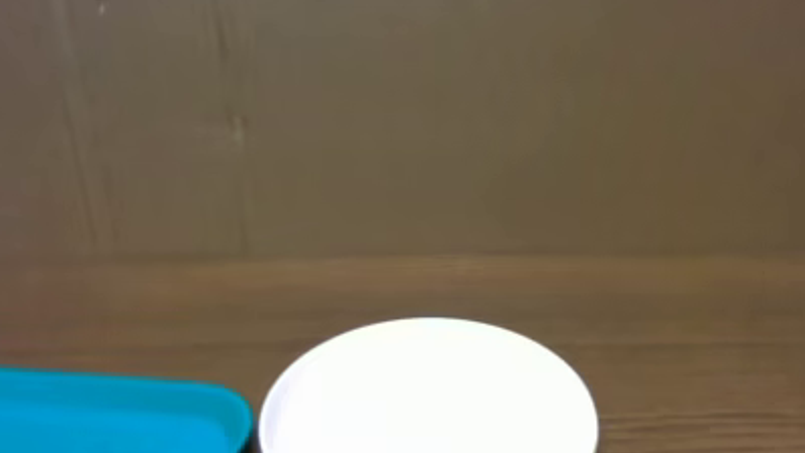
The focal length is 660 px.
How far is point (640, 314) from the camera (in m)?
0.52
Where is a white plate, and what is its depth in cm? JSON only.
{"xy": [431, 425], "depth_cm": 38.5}
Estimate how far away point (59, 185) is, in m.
0.61
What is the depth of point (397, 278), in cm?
59.3
